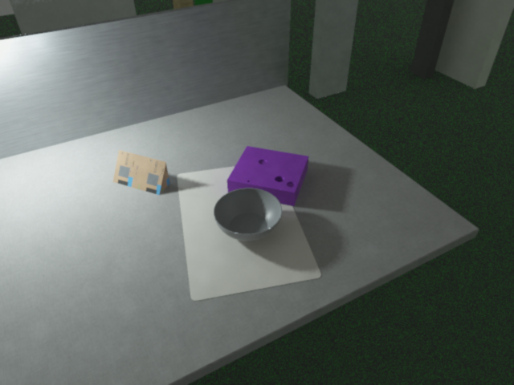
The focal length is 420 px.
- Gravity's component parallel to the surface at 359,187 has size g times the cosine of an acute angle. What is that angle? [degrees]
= 90
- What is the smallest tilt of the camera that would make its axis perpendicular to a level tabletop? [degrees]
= 50
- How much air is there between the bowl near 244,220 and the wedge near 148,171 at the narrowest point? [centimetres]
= 18.4
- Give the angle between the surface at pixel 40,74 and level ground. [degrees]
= 90
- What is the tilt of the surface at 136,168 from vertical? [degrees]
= 36
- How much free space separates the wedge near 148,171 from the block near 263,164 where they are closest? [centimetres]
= 16.0
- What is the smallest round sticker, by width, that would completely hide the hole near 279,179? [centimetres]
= 2.4
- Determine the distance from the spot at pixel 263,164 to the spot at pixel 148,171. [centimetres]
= 29.2
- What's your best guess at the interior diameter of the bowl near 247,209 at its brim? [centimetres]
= 15.0
